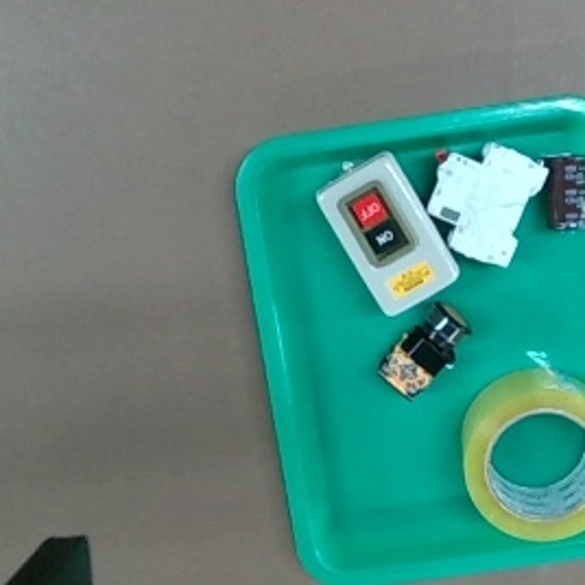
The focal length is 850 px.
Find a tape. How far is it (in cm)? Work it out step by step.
Position in the image: (570, 505)
Endpoints: (544, 369), (544, 540)
Size in the image = 540 − 369 = 171 px
Physical size ≈ 11.8 cm
Depth = focal length × physical size / size in the image = 850 × 11.8 / 171 = 58.7 cm
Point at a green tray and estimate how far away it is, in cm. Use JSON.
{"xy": [372, 459], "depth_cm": 63.2}
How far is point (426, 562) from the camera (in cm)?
62.0
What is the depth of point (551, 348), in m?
0.62
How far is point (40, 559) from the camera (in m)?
0.14
